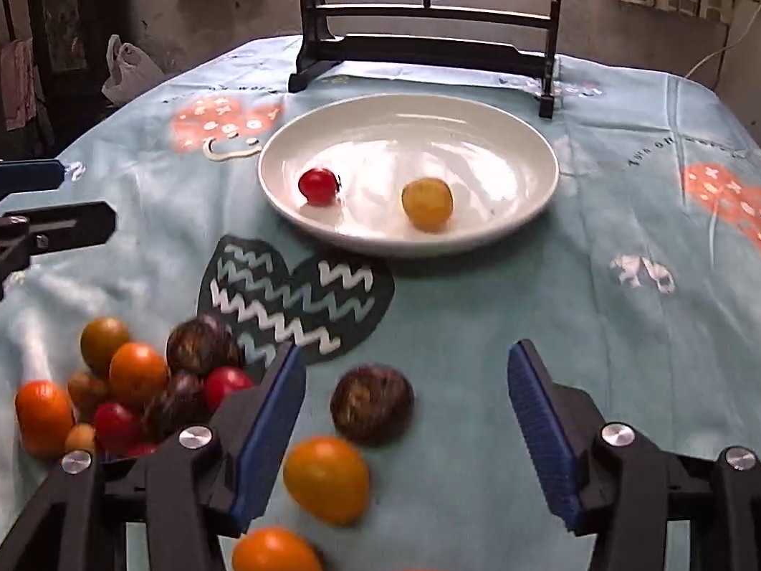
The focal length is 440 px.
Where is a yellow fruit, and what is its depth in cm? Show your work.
Pixel: (427, 204)
Endpoints: (402, 204), (453, 204)
Span in pixels = 453 - 402 = 51 px
Real span ≈ 3.6 cm
Distance = focal length · real span / span in pixels = 440 · 3.6 / 51 = 31.1 cm
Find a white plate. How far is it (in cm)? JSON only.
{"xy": [487, 151], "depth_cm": 42.3}
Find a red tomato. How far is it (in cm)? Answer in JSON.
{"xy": [319, 186], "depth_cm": 34.2}
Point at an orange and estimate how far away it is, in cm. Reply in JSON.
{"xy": [326, 477], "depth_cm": 16.5}
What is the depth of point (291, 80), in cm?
58.2
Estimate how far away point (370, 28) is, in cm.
118.5
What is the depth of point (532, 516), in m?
0.172
